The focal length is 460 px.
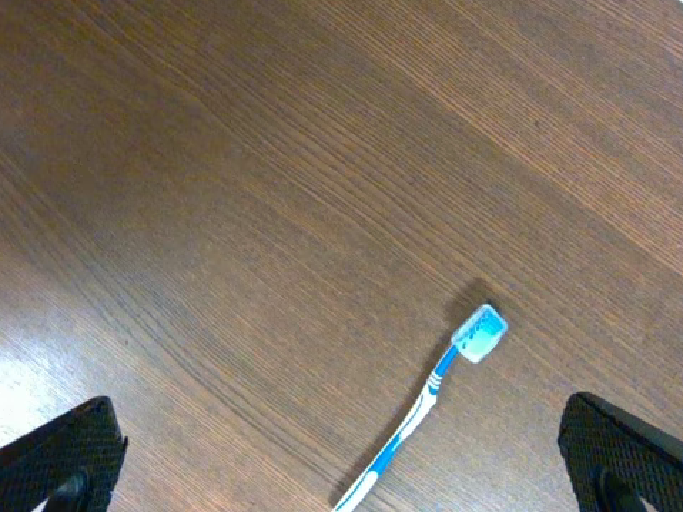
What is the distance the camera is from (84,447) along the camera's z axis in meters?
0.083

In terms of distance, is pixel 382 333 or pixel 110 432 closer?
pixel 110 432

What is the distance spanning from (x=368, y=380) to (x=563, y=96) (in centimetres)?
24.4

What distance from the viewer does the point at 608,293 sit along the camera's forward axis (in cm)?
31.9

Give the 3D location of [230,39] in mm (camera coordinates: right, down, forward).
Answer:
(-83, -161, 344)

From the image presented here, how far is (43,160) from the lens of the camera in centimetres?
35.7

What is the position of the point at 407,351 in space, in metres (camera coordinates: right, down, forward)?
(0.047, 0.069, 0.332)

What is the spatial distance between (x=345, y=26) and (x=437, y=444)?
309mm

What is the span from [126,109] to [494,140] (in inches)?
10.80

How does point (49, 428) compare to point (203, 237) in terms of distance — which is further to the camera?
point (203, 237)

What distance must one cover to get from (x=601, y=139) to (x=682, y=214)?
0.076 meters

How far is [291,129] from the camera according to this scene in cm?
34.0

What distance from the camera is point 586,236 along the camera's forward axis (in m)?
0.321

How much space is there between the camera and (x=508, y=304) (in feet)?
1.068

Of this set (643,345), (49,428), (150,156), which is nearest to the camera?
(49,428)

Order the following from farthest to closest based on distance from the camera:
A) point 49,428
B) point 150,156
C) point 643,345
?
point 150,156 → point 643,345 → point 49,428

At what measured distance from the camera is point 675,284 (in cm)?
31.5

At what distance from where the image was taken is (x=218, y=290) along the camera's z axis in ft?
1.131

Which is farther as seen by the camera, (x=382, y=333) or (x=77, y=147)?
(x=77, y=147)

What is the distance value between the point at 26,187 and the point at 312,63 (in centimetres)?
24.1

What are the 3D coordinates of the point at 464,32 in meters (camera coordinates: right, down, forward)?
(0.088, -0.160, 0.328)

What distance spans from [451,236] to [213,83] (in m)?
0.209

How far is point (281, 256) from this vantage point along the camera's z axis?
34.0 centimetres
